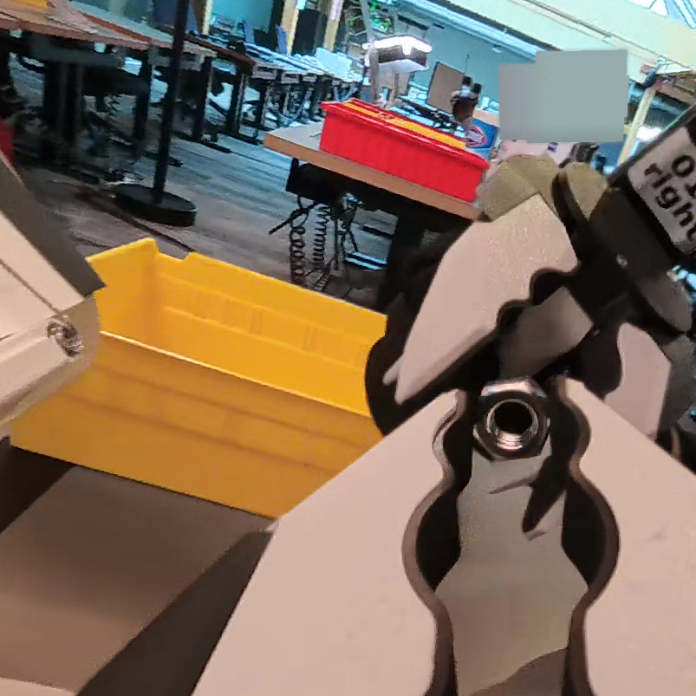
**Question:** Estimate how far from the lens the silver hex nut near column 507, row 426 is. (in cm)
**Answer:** 13.4cm

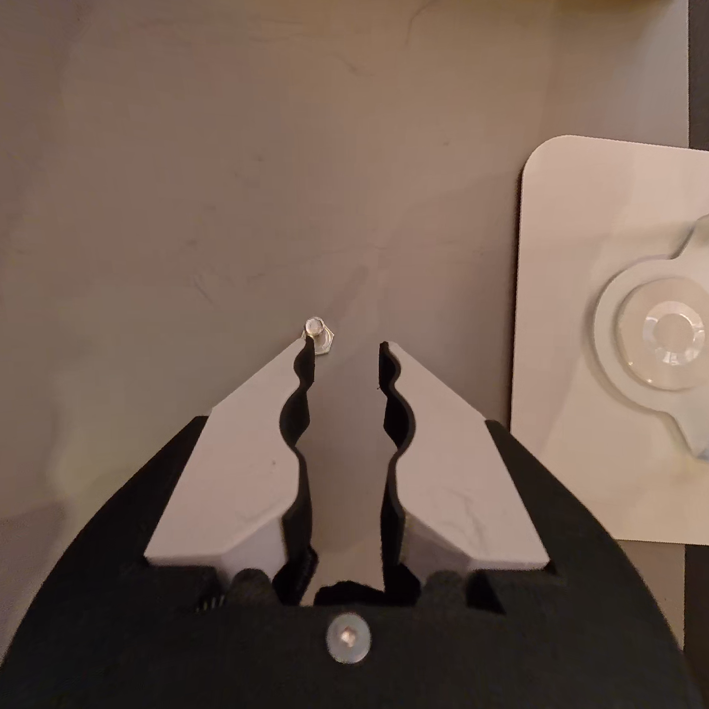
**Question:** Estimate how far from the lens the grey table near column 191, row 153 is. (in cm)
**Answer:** 21.6cm

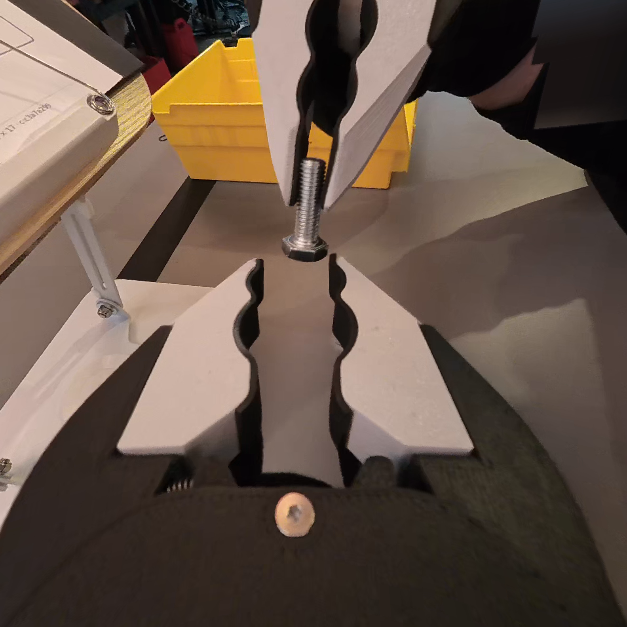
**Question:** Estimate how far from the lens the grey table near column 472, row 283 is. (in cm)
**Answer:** 28.8cm

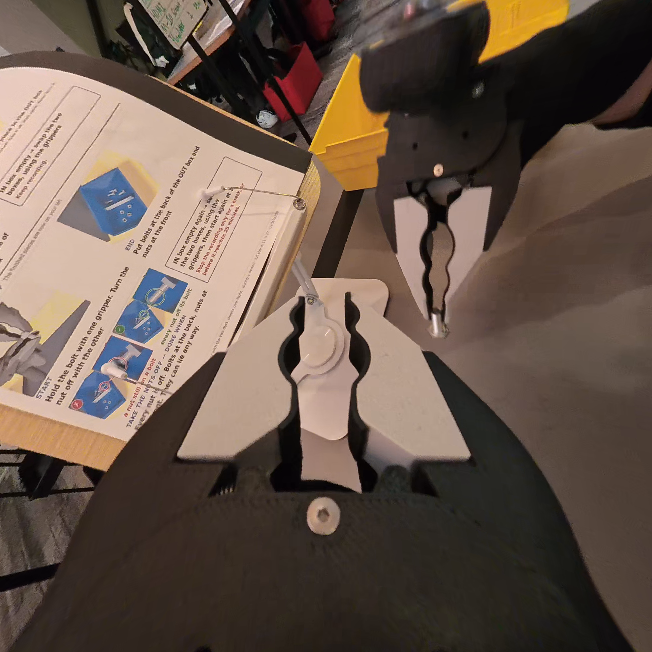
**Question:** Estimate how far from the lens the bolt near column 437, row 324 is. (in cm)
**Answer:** 24.2cm

